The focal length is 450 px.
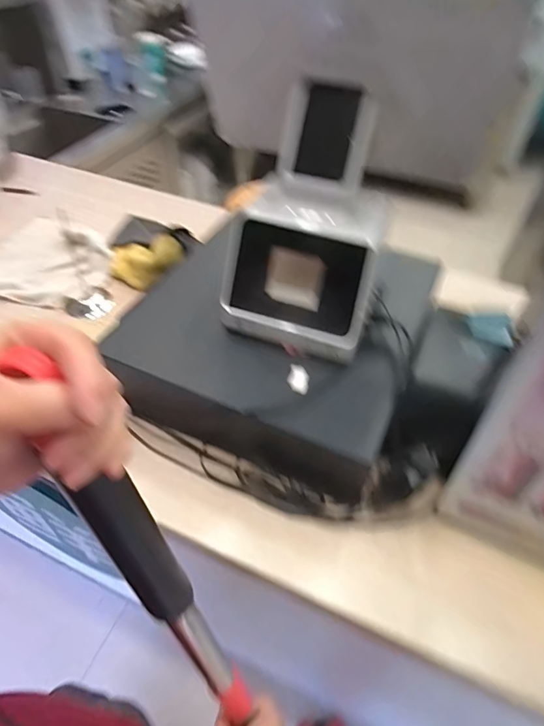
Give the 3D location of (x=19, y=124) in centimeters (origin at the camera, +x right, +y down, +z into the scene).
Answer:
(-81.6, -77.0, 146.3)

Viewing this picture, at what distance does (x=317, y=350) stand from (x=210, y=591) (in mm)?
896

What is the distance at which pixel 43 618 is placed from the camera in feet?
3.54

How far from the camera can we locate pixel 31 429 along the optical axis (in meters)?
0.20

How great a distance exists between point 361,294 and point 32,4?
4.882 ft

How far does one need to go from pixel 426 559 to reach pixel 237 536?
0.631ft

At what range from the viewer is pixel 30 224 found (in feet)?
2.75

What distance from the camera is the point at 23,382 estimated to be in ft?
0.66

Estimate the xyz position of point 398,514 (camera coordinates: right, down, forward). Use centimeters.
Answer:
(13.5, 16.1, 48.4)

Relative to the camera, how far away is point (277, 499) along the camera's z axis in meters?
0.49

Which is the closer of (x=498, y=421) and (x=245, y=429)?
(x=498, y=421)

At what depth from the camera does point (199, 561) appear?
1137 millimetres

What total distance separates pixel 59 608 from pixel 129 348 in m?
0.93

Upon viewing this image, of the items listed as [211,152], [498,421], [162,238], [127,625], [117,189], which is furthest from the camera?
[211,152]

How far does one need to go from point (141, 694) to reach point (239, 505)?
3.040 feet

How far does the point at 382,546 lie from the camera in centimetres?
46.2

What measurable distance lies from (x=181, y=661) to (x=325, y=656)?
38.2 cm

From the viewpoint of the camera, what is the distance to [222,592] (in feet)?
3.71

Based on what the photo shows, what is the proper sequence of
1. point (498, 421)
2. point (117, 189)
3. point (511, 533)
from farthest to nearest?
1. point (117, 189)
2. point (511, 533)
3. point (498, 421)

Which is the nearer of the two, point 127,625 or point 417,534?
point 417,534

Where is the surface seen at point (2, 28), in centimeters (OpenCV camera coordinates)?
(-77.4, -96.2, 130.3)

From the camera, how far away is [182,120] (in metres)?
1.57

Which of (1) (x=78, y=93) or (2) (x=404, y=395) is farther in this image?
(1) (x=78, y=93)
